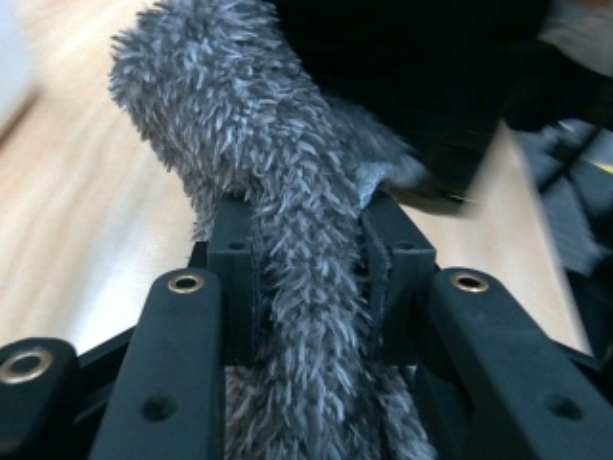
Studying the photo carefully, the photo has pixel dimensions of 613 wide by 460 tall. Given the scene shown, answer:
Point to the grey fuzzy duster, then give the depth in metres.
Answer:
(251, 123), 0.093 metres

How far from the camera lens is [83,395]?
0.207 feet

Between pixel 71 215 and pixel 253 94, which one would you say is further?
pixel 71 215

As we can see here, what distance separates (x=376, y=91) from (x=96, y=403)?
9.1cm

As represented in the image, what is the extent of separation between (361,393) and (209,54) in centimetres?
8.3

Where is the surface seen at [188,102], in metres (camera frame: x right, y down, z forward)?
(-0.028, -0.030, 0.096)

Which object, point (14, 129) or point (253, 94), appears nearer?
point (253, 94)

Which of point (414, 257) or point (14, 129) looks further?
point (14, 129)

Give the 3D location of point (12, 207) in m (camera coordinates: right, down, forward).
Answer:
(-0.139, -0.010, 0.186)

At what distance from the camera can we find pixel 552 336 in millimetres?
178

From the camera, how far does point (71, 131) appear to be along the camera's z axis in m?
0.23

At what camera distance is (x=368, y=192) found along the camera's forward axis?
100 millimetres

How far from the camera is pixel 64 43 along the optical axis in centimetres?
28.5

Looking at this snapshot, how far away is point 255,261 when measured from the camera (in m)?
0.09

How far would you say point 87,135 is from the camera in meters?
0.23

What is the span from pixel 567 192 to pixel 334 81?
1449 mm

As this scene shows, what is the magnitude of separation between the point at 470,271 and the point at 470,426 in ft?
0.10

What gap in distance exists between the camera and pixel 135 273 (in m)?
0.17
